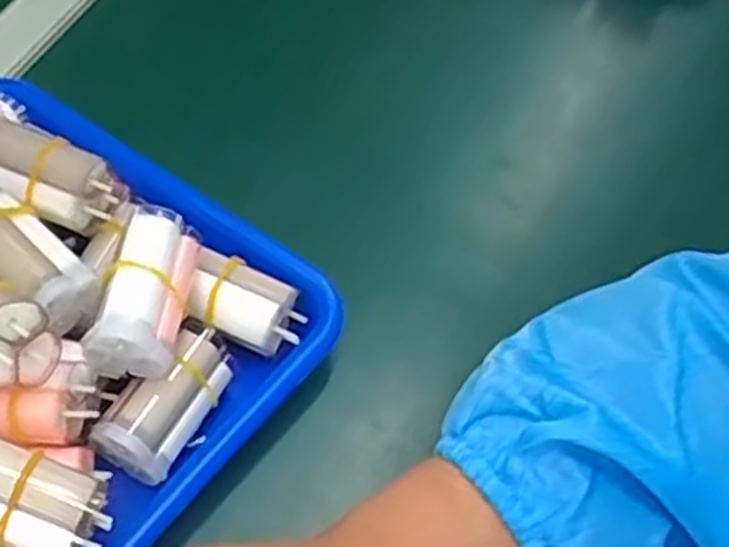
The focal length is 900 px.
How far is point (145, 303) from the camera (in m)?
0.362
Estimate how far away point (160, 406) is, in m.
0.374
